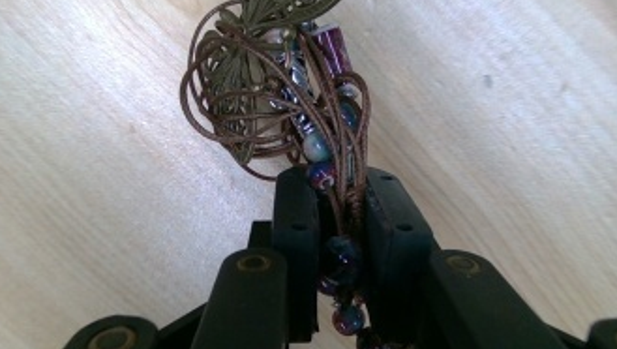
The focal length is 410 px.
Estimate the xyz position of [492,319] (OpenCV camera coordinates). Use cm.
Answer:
(2.6, 2.1, 5.8)

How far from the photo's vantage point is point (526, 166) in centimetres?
12.8

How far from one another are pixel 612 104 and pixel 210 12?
0.12m

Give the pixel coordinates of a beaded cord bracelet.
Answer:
[269,74]

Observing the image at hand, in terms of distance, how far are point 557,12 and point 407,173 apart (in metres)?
0.06

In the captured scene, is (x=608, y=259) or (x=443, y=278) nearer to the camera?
(x=443, y=278)

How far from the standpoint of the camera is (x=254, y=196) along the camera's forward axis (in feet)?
0.43

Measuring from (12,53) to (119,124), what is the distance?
0.127 feet

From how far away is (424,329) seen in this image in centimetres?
7.4

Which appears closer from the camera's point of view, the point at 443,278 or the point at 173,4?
the point at 443,278

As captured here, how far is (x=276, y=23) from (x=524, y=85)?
0.261 feet

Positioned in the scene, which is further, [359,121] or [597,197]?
[597,197]

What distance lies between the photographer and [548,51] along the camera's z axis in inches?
4.84

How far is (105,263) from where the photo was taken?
13.4cm

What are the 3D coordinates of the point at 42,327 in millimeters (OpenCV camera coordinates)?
(-93, 53, 138)

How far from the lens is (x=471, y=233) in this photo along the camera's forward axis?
0.433ft

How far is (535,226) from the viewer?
0.13 m

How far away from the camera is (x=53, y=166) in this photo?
0.13m
